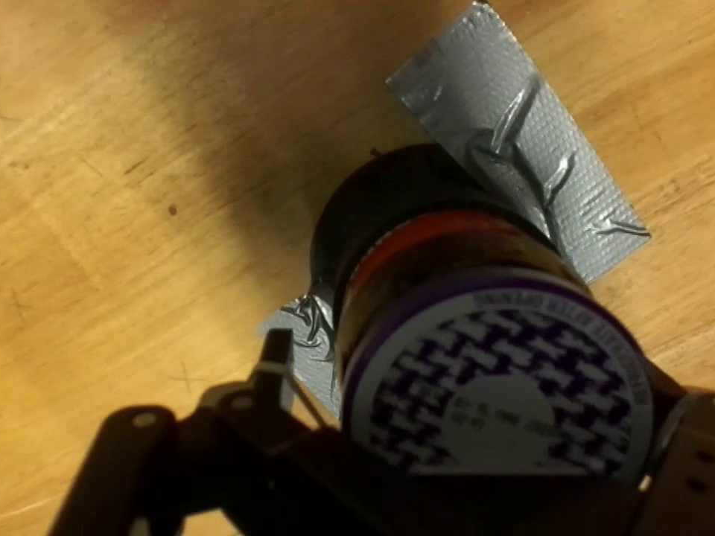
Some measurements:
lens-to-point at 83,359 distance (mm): 261
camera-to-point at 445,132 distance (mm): 225
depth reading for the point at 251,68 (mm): 218
